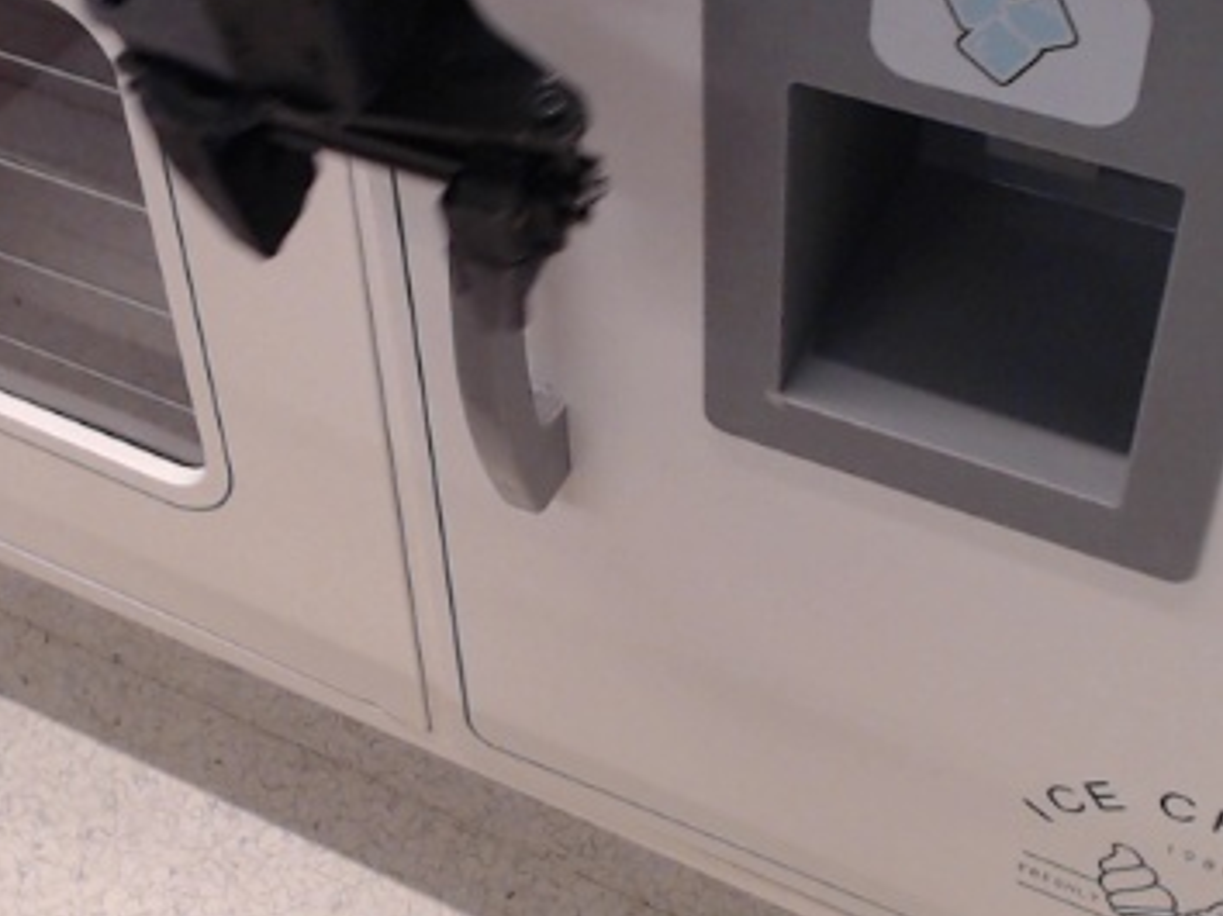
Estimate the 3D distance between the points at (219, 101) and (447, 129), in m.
0.059
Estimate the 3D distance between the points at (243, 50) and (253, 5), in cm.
1.7
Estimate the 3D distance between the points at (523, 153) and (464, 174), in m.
0.014
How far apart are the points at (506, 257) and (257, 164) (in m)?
0.067
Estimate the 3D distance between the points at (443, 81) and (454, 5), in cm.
1.7
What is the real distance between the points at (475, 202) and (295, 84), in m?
0.038
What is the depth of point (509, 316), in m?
0.419
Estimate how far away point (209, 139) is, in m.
0.409
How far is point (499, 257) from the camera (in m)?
0.395
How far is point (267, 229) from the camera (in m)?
0.443
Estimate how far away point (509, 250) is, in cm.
39.2
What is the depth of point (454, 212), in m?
0.386
